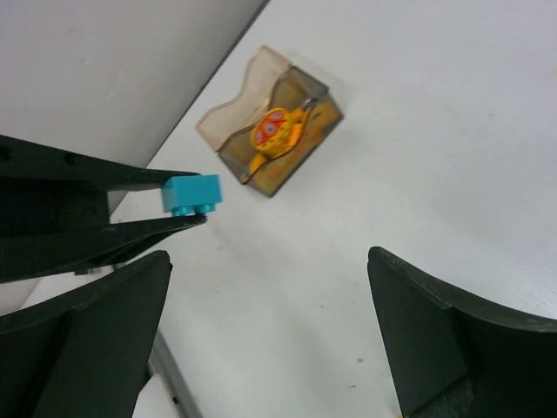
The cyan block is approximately 2.4 cm in width.
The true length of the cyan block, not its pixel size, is 3.8 cm.
